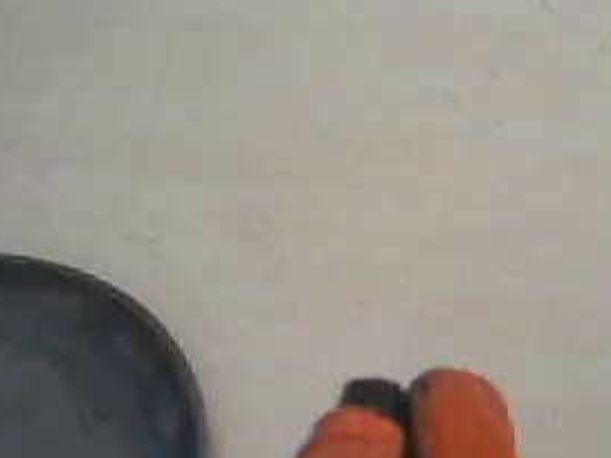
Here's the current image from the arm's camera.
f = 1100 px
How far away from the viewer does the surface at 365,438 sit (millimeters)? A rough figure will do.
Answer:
98mm.
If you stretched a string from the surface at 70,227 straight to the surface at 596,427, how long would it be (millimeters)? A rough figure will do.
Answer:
232mm.
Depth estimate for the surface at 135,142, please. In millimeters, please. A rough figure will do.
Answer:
502mm.
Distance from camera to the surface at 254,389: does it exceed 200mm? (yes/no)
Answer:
Yes.
